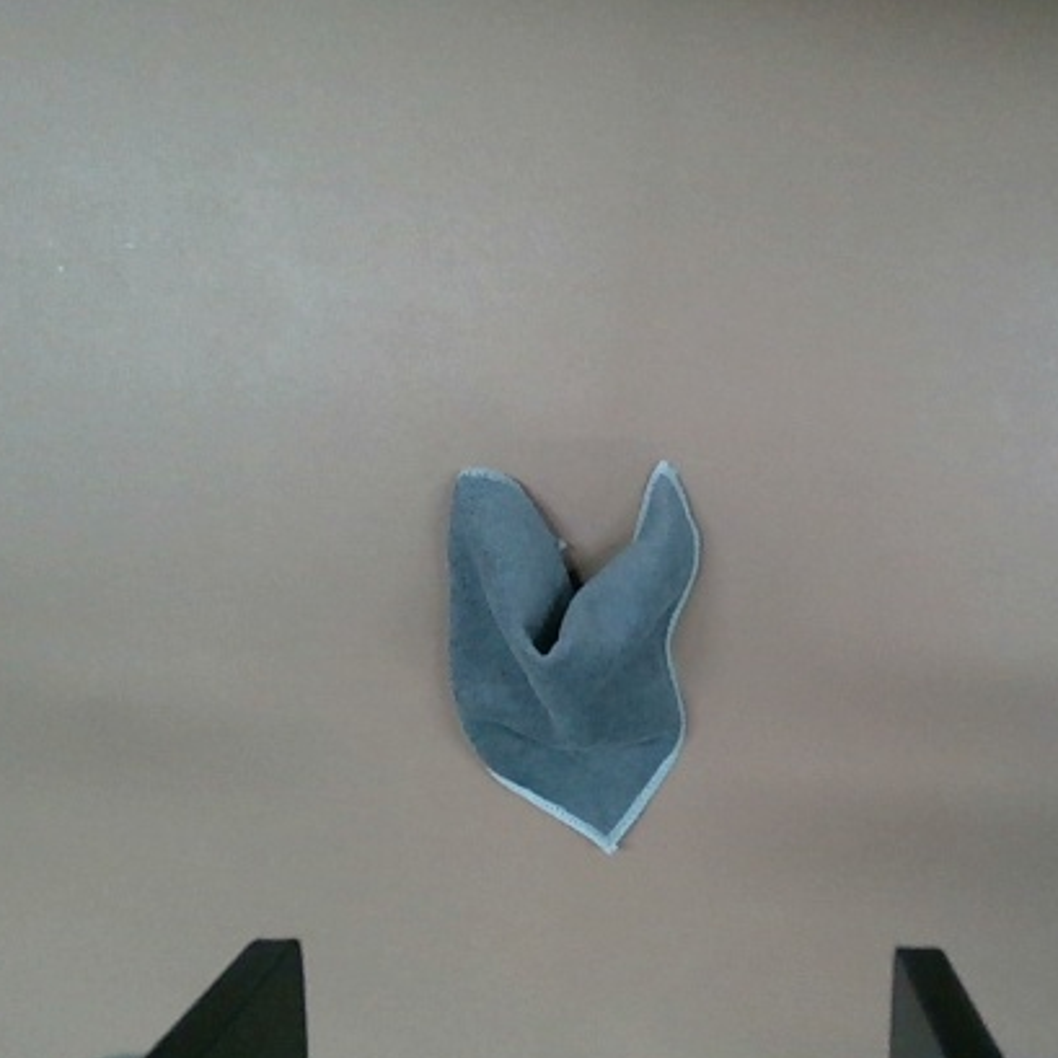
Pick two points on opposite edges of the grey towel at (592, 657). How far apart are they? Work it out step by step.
True span: about 11.8 cm
Opposite edges: (450, 660), (670, 656)
Apparent span = sqrt((670 - 450)^2 + (660 - 656)^2) = 220 px
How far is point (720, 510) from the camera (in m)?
0.547
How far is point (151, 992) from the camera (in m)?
0.594
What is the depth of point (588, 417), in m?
0.538
